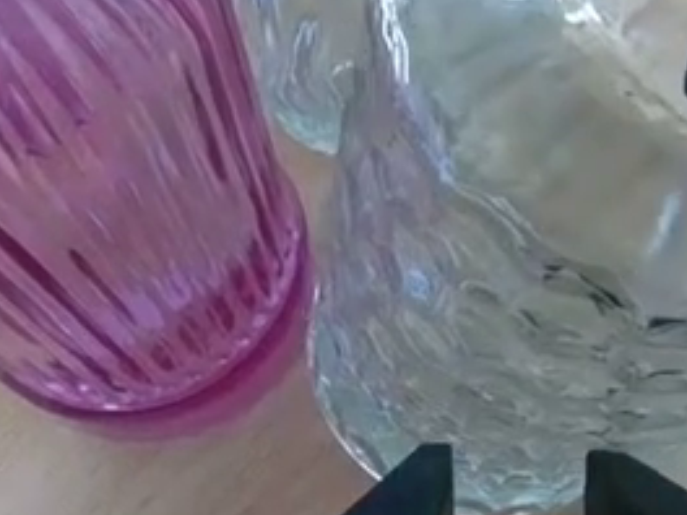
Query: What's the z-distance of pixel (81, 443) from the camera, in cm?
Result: 16.8 cm
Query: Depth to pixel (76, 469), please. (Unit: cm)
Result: 16.6 cm
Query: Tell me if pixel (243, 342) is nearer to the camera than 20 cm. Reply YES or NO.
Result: YES
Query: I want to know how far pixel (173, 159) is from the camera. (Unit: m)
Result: 0.114 m
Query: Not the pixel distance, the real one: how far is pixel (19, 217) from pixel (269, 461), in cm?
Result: 7.5 cm
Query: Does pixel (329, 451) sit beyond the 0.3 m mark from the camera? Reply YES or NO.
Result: NO
